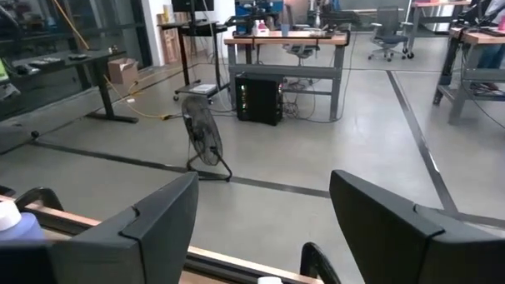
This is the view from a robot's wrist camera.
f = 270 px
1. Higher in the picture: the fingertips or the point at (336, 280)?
the fingertips
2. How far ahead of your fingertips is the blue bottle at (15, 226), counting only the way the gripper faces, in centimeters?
15.5 cm
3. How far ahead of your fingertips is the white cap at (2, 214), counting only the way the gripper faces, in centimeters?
15.4 cm
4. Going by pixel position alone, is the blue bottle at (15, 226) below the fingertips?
yes
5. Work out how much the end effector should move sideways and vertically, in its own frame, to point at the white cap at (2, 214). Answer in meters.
left by 0.283 m and down by 0.135 m
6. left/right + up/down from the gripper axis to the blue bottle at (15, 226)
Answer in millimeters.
left by 275 mm and down by 153 mm
